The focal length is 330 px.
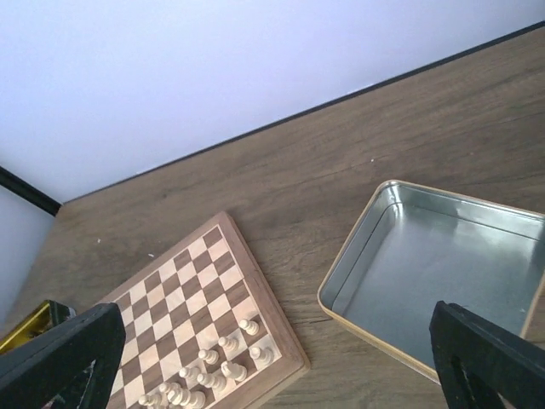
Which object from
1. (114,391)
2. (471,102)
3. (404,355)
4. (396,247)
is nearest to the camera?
(404,355)

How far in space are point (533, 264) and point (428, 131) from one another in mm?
236

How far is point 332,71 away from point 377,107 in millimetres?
118

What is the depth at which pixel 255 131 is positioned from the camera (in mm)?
719

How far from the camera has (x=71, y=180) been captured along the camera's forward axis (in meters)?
0.858

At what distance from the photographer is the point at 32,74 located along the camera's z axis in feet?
2.043

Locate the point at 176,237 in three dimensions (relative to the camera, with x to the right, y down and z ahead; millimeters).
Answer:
(-174, 61, 615)

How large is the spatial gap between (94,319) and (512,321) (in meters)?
0.384

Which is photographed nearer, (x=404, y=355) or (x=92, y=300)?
(x=404, y=355)

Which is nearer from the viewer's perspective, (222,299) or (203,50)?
(222,299)

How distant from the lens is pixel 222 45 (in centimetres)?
58.3

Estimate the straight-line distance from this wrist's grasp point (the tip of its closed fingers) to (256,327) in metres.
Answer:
0.337

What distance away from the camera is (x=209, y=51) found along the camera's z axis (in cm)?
59.1

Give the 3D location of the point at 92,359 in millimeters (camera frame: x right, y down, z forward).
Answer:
(-44, 38, 80)

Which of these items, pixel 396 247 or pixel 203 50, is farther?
pixel 203 50

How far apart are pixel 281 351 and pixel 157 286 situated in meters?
0.244

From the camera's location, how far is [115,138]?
74.7 cm

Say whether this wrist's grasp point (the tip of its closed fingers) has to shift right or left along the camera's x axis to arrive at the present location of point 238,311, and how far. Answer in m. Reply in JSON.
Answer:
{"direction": "left", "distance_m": 0.044}

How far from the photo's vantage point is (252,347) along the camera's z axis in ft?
1.323

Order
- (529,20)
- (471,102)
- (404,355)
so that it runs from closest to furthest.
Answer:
(404,355)
(471,102)
(529,20)

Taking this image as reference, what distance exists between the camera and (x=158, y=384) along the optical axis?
430 mm

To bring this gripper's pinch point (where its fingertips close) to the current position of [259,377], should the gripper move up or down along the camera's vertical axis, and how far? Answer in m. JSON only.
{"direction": "down", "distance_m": 0.164}

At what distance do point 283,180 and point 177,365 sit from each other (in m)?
0.326

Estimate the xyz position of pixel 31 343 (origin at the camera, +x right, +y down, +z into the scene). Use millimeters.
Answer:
(-49, 29, 67)

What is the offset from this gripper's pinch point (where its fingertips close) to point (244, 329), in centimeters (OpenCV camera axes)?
(-3.3, 11.7, 30.6)

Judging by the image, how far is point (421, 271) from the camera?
390 mm

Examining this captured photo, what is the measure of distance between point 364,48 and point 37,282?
0.838 metres
